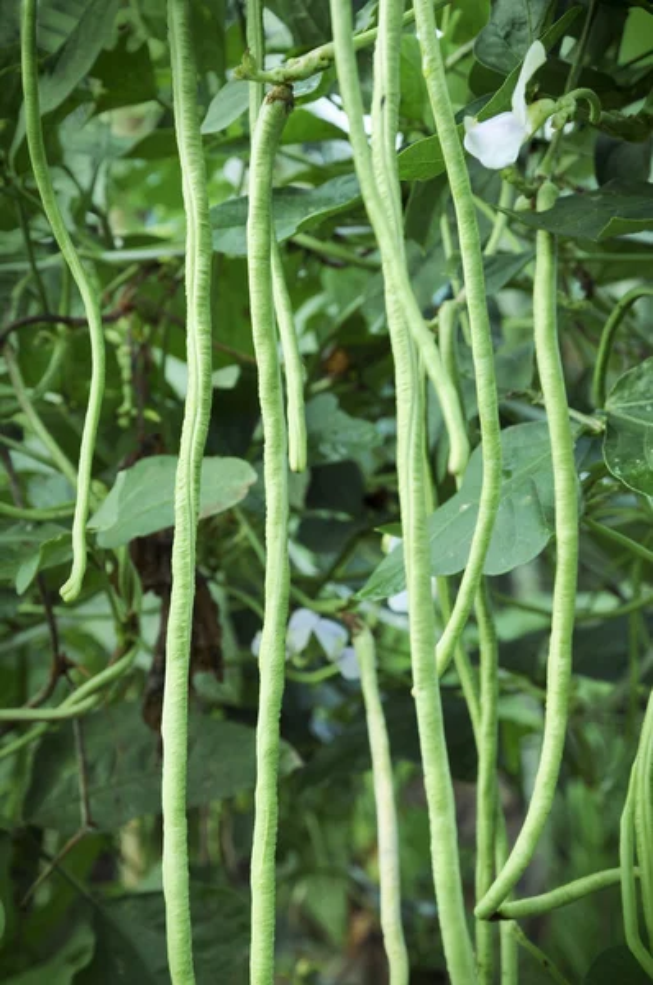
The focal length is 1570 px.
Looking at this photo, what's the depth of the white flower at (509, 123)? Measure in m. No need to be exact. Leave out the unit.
0.50
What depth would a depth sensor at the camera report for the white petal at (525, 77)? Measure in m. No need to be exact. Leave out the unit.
0.50
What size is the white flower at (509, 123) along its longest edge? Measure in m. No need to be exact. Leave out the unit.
0.04
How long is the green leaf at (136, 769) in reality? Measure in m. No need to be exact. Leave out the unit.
0.12
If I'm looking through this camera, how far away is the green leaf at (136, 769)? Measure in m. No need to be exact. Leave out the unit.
0.72
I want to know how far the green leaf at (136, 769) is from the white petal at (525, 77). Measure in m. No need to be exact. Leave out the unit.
0.37
